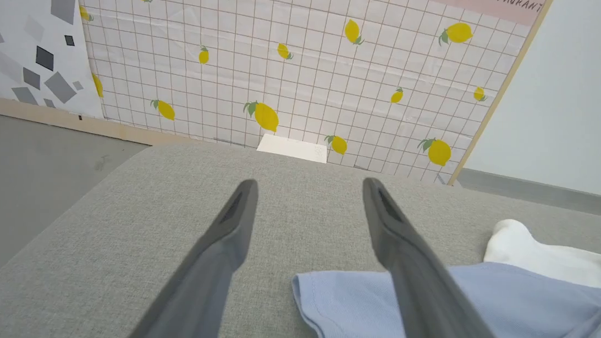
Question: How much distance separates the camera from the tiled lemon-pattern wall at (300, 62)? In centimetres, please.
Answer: About 74.9cm from the camera.

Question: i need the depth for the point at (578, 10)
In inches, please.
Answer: Its depth is about 30.4in.

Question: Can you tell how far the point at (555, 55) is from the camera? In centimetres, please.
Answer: The depth is 84.5cm.

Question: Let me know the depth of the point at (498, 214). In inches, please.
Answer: Its depth is about 13.7in.

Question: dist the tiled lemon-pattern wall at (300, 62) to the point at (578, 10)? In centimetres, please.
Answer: My estimate is 85.8cm.

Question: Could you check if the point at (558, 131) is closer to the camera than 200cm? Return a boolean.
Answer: true

